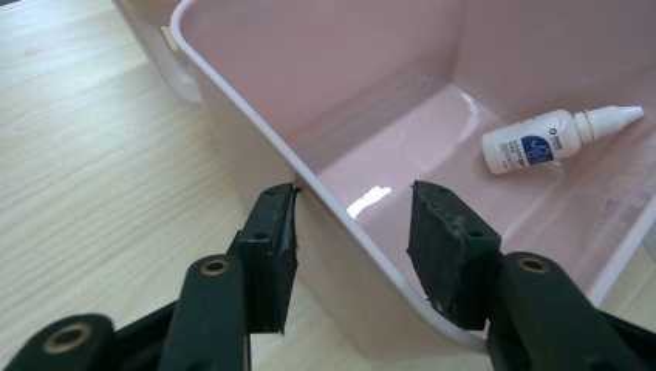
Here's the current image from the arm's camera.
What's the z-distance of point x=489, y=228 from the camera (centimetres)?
7
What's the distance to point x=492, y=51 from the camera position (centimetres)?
25
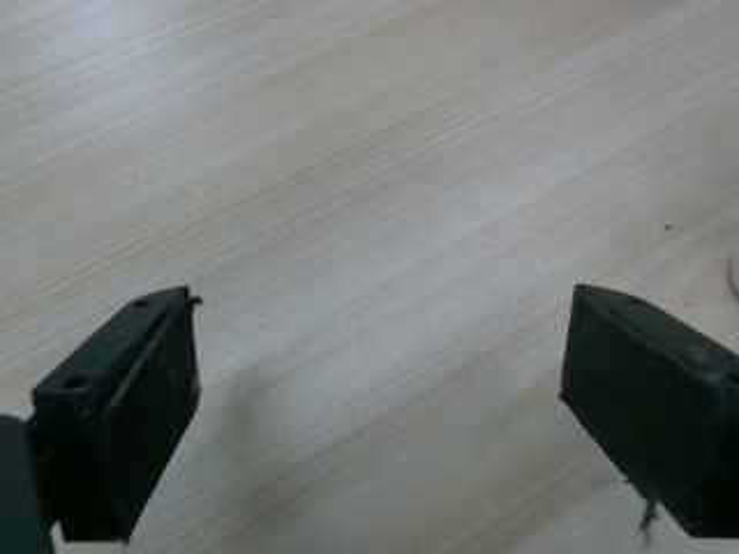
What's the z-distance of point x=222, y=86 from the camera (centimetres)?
16
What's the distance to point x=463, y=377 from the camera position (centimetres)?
12
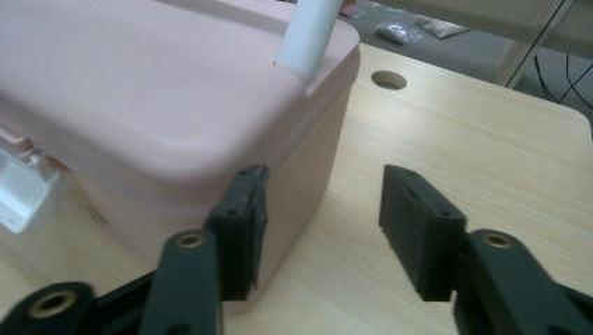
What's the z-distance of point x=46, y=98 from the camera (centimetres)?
12
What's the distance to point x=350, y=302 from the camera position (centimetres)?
21
